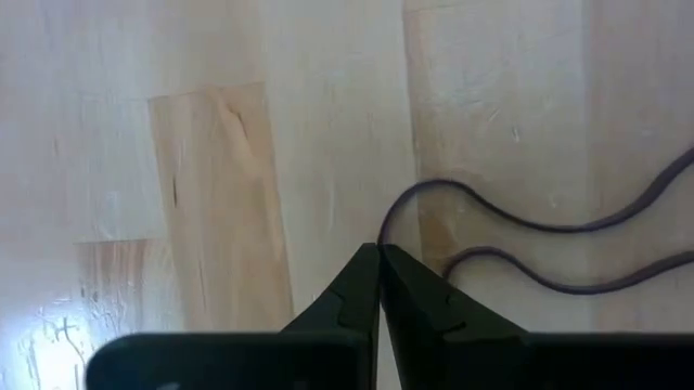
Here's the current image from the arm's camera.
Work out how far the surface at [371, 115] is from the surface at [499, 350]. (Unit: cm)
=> 7.6 cm
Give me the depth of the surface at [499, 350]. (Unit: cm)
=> 4.0 cm
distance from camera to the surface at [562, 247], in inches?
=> 3.9 in
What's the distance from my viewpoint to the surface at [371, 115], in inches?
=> 4.0 in
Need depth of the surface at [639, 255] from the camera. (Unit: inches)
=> 3.8 in
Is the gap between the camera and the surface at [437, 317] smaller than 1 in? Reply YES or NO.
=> NO
